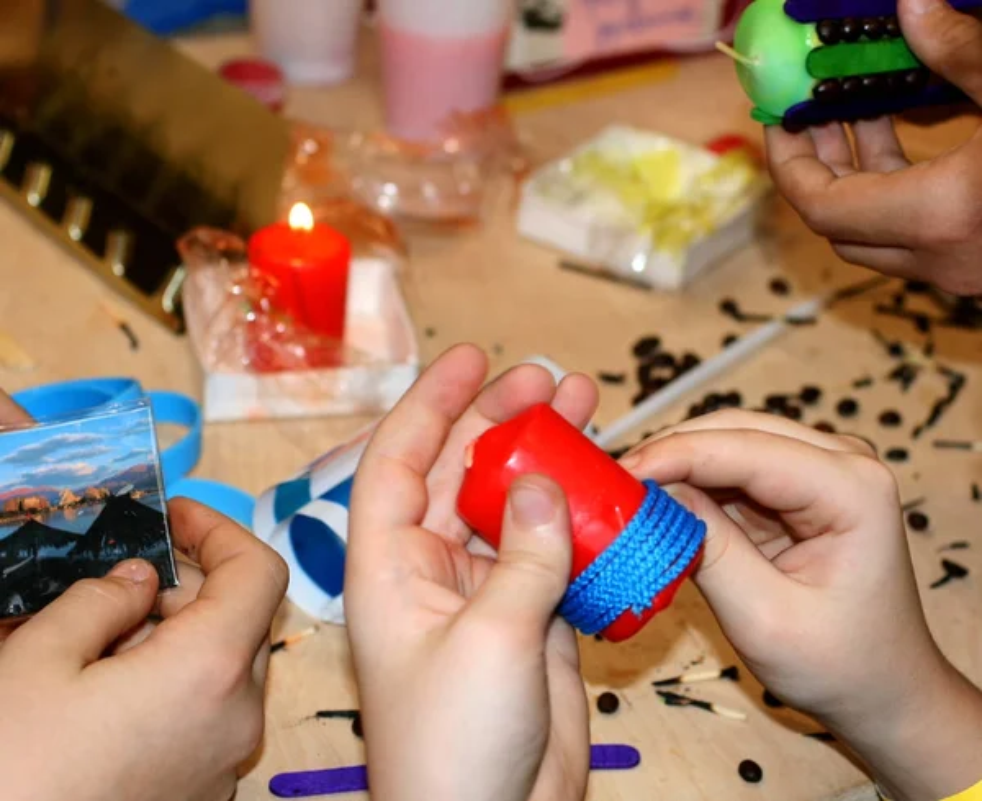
**Is distance camera to the purple plastic strip at pixel [359, 775] smaller than 1000 millimetres? (yes/no)**
yes

**Is the camera closer to the spot at pixel [632, 356] than to the spot at pixel [447, 392]? (yes/no)**
no

**Estimate the real-world distance between the purple plastic strip at pixel [359, 775] and the spot at pixel [968, 366]. Answer in millimeters. Spell it out.**
three hundred twenty-three millimetres

**how far away is the spot at pixel [968, 366] from the camera in this shot
Answer in millimeters. Spell it out.**
seven hundred sixty-two millimetres

**How far is the spot at pixel [287, 346] from me, looking through this camera? Answer in millimeters. Spell it out.**
seven hundred ten millimetres

